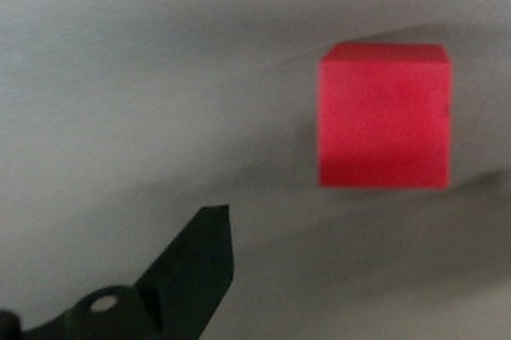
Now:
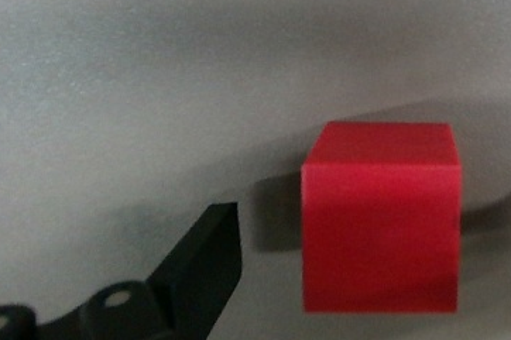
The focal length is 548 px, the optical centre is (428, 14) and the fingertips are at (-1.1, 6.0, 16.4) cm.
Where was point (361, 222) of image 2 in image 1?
[367, 108]
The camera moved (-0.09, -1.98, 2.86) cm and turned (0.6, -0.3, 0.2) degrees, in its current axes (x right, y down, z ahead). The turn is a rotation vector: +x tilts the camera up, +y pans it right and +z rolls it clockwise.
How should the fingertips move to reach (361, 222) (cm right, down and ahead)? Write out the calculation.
Match in image 1: (367, 108)
Lens distortion: small
Corrected for the turn = (367, 108) rotated by (-0.6, 0.3, -0.2) degrees = (370, 114)
Disparity in y = 114 - 222 = -108 px
Pixels from centre = 114 - 14 = 100 px
Depth = (focal length · move down - pixels from centre · move ahead) / disparity = (548 · (-1.98) - 100 · 2.86) / (-108) = (-1085.04 - 286) / (-108) = -1371.04 / (-108) = 12.7 cm
Right of the camera = (x - centre x) · depth / focal length = (361 - 428) · 12.7 / 548 = -1.6 cm
Down from the camera = (y - centre y) · depth / focal length = (222 - 14) · 12.7 / 548 = 4.8 cm
Offset = (right, down, depth) - fingertips = (-1.6, 4.8, 12.7) - (-1.1, 6.0, 16.4) = (-0.5, -1.2, -3.7) cm
Between the fingers? maybe
